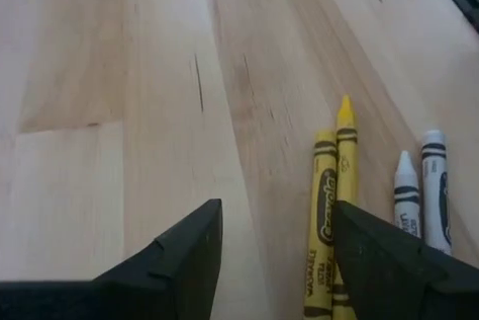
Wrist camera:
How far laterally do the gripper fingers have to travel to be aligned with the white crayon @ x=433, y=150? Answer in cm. Something like 6.2 centimeters right.
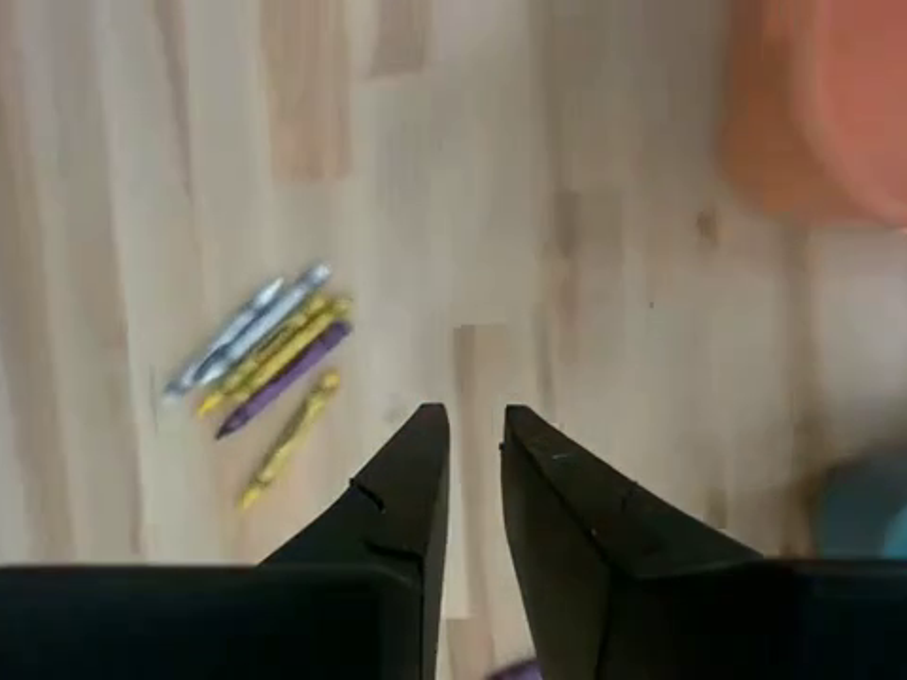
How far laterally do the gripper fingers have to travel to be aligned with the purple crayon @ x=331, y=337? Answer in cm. Something like 6.0 centimeters left.
